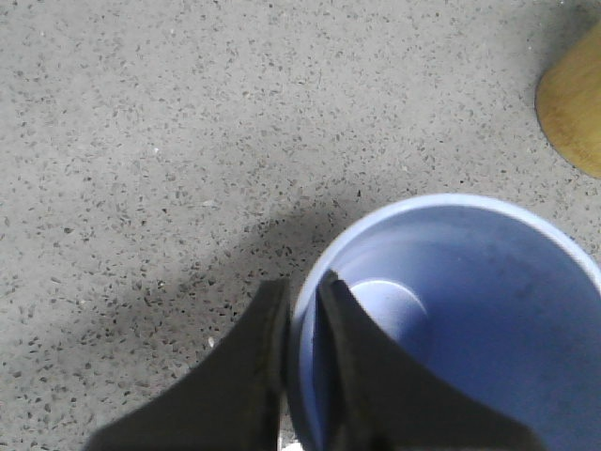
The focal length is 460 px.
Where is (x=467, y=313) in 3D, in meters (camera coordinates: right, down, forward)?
(0.059, 0.039, 0.166)

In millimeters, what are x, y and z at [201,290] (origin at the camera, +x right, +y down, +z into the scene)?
(-44, 38, 203)

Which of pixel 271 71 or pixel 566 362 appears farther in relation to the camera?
pixel 271 71

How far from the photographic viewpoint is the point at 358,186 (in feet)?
0.75

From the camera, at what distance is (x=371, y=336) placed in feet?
0.29

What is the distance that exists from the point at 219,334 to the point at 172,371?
24mm

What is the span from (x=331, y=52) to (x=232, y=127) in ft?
0.23

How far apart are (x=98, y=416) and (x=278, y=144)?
0.463 ft

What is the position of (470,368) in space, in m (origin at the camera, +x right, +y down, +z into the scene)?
(0.059, 0.057, 0.163)

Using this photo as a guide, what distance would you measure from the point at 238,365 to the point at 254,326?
0.61 inches

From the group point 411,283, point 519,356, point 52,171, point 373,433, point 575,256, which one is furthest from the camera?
point 52,171

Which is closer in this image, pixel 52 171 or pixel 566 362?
pixel 566 362

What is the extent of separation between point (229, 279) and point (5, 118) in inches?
5.03

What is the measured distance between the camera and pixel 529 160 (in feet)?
0.81

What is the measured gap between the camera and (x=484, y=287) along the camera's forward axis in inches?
6.03

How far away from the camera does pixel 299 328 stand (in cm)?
10.8

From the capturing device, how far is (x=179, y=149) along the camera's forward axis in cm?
22.2

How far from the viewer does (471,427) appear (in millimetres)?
61

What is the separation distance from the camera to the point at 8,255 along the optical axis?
19.6 cm

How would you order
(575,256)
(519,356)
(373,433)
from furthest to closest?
1. (519,356)
2. (575,256)
3. (373,433)

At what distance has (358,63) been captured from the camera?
25.2cm

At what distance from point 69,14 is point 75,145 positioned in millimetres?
73
